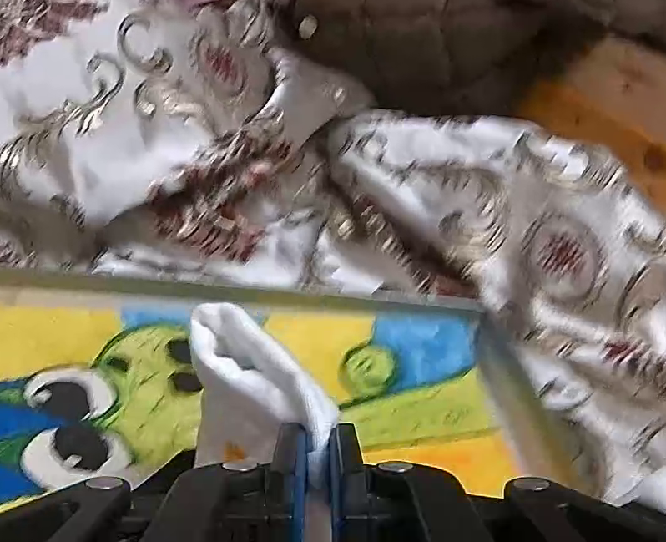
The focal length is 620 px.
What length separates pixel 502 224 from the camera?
0.489m

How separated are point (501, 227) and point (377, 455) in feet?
0.782

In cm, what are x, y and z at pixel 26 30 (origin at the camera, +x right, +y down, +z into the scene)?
(-24.5, -19.6, 43.4)

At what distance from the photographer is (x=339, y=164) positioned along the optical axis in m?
0.579

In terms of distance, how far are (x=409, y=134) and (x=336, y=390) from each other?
307 millimetres

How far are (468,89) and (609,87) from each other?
0.486ft

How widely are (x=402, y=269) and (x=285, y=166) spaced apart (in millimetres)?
135

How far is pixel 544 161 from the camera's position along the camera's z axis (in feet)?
1.601

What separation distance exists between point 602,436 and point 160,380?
9.92 inches

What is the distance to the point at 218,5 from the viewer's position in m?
0.871

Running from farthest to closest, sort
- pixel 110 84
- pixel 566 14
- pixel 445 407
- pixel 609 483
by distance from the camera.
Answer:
pixel 566 14 > pixel 110 84 > pixel 445 407 > pixel 609 483

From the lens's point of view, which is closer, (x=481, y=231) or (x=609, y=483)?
(x=609, y=483)

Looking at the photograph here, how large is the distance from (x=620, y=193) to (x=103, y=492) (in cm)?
46.3

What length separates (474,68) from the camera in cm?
60.7

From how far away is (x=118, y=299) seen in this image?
0.377m

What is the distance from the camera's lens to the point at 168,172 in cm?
44.5

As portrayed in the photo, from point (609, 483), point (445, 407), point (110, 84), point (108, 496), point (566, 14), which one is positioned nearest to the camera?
point (108, 496)

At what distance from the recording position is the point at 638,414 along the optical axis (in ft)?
1.088

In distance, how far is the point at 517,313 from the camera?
0.455 metres

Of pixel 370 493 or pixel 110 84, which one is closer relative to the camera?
pixel 370 493

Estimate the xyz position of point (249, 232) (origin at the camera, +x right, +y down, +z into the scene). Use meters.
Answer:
(-0.064, -0.030, 0.483)

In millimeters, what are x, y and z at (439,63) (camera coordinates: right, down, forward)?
(110, -213, 612)

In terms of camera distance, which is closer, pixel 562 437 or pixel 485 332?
pixel 562 437
